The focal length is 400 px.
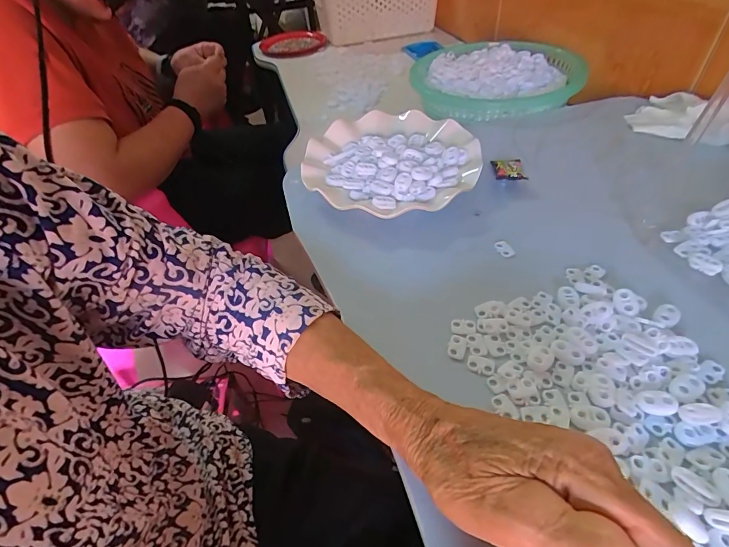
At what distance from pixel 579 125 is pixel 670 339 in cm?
31.8

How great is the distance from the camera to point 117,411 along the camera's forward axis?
0.292 metres

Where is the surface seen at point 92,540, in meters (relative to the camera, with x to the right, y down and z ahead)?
(-0.142, 0.140, 0.209)

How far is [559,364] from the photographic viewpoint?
27.2 cm

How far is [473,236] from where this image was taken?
1.205 ft

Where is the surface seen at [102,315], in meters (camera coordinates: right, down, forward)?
(-0.169, 0.027, 0.257)

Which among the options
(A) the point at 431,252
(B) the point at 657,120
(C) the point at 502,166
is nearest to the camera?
(A) the point at 431,252

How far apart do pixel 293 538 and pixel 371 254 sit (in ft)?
1.054

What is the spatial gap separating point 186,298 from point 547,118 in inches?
18.85

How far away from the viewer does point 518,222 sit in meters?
0.379

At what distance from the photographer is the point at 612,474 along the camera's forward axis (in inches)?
5.95

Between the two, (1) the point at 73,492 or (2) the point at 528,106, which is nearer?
(1) the point at 73,492

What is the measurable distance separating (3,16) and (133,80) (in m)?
0.289

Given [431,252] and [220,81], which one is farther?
[220,81]

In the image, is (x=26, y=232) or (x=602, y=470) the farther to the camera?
(x=26, y=232)

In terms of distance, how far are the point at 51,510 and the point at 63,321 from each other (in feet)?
0.312

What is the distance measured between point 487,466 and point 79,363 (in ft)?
0.802

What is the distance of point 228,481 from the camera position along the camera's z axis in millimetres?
356

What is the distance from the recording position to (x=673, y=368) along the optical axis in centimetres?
26.1

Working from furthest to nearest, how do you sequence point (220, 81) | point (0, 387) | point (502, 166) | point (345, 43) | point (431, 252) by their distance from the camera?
point (345, 43), point (220, 81), point (502, 166), point (431, 252), point (0, 387)

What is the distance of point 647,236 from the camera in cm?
34.3

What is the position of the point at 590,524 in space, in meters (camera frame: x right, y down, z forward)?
(0.080, 0.089, 0.142)

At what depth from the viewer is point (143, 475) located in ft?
0.941
